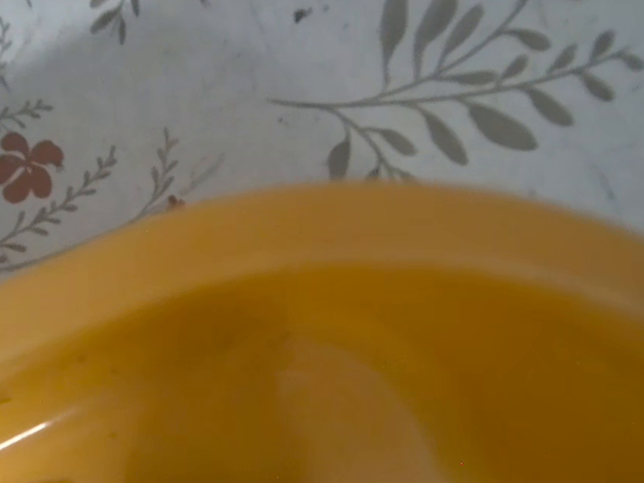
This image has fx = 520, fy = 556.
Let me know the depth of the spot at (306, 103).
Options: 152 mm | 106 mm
106 mm
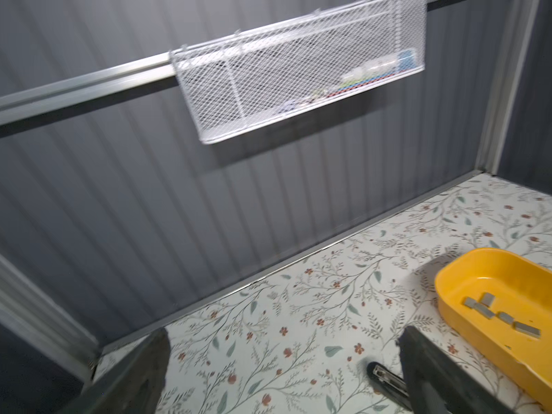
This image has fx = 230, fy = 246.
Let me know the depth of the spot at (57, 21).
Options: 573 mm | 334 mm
334 mm
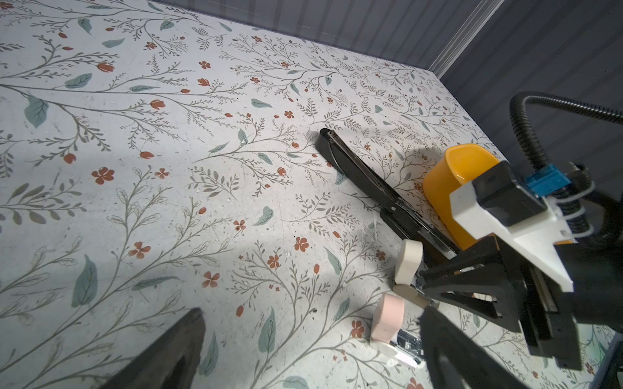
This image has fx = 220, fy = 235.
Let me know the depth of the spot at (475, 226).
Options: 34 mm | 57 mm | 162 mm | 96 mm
162 mm
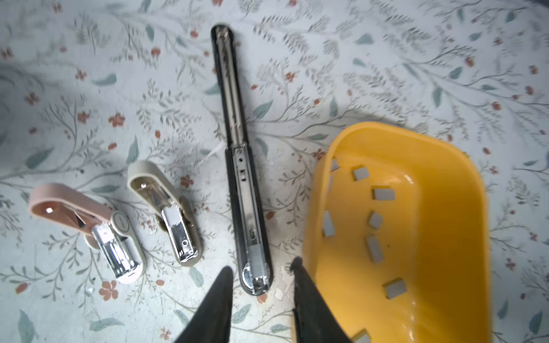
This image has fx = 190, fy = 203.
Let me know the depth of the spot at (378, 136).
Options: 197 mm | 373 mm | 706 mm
197 mm
